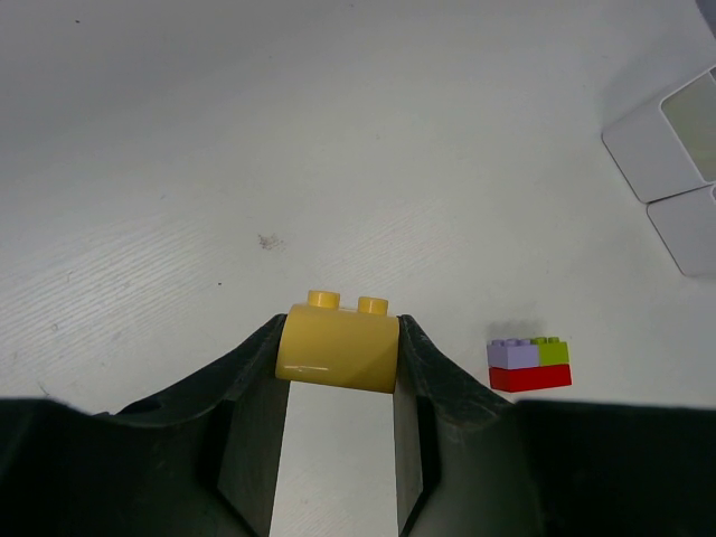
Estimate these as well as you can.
the spot at (650,243) distance from viewpoint: 18 inches
farther of the yellow rounded brick at (338,349) and the spot at (387,189): The spot at (387,189)
nearest to cam (the spot at (284,476)|the spot at (461,133)): The spot at (284,476)
the spot at (351,220) z-depth: 15 inches
lens-to-spot at (131,198) distance: 13 inches
the spot at (393,270) range from camera: 15 inches
